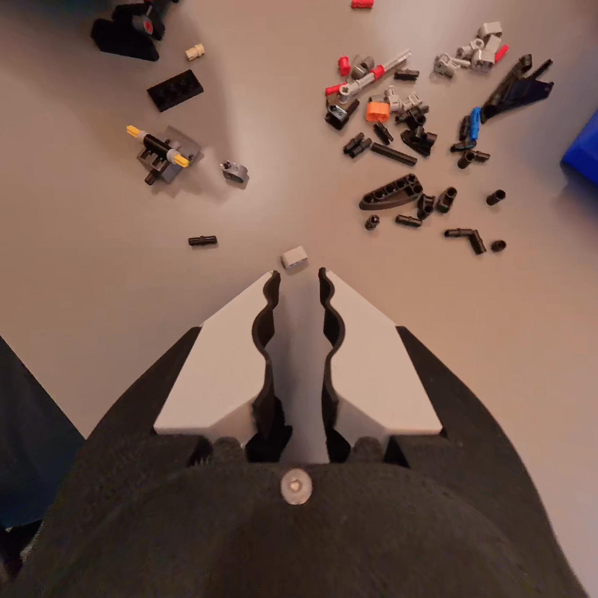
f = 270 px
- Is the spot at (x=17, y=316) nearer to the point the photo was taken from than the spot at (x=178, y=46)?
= Yes.
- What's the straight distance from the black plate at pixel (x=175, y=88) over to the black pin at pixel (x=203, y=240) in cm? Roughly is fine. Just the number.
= 11
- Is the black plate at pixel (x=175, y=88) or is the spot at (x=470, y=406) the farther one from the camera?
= black plate at pixel (x=175, y=88)
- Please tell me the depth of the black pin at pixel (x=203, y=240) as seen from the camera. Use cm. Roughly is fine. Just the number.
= 16
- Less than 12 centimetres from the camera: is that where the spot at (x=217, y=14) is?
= No.
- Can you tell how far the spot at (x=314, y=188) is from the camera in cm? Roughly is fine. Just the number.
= 18
